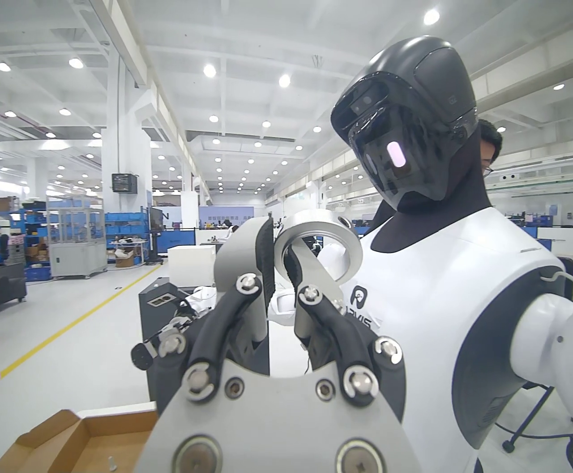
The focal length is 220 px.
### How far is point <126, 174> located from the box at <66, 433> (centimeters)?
616.9 centimetres

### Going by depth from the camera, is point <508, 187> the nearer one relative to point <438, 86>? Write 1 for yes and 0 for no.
0

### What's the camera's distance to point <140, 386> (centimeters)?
167.7 centimetres

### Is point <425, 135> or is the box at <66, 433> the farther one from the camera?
the box at <66, 433>

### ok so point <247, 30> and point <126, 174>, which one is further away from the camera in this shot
point <126, 174>

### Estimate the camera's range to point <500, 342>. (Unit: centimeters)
20.1 centimetres

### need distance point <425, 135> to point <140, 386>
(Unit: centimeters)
235.5 centimetres

